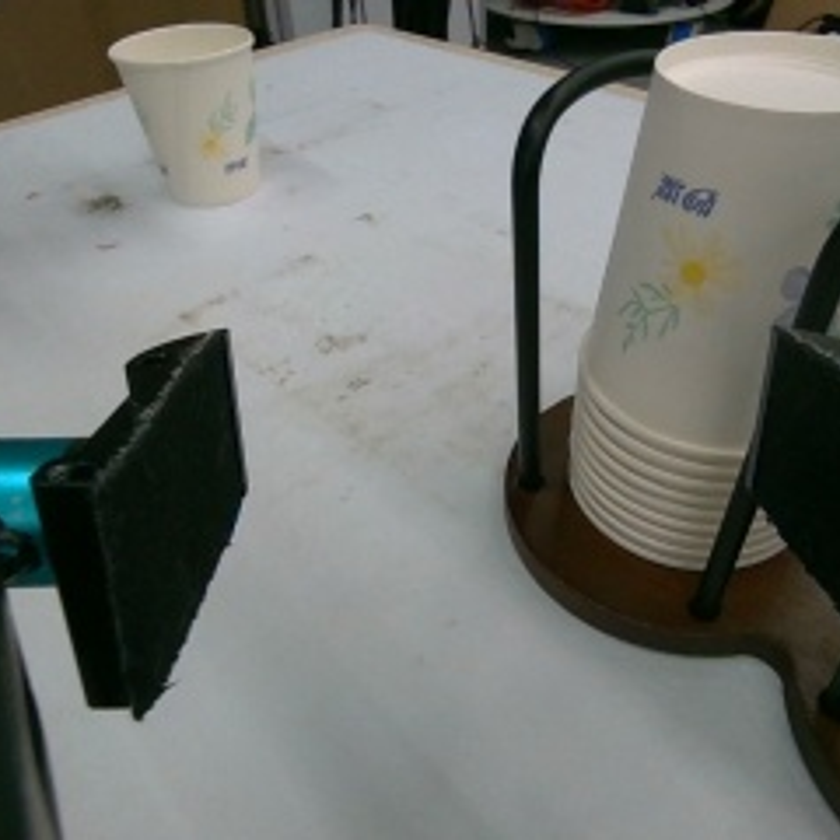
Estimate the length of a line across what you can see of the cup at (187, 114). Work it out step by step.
True size: about 6.1 cm
Opposite edges: (136, 116), (252, 112)
Apparent size = sqrt((252 - 136)^2 + (116 - 112)^2) = 116 px
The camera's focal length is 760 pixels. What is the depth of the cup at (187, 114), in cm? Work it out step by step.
Distance = focal length * true size / apparent size = 760 * 6.1 / 116 = 40.0 cm
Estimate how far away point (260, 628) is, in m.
0.218
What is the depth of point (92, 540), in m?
0.071
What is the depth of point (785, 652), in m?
0.195
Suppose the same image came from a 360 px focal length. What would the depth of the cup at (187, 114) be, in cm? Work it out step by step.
Distance = focal length * true size / apparent size = 360 * 6.1 / 116 = 18.9 cm
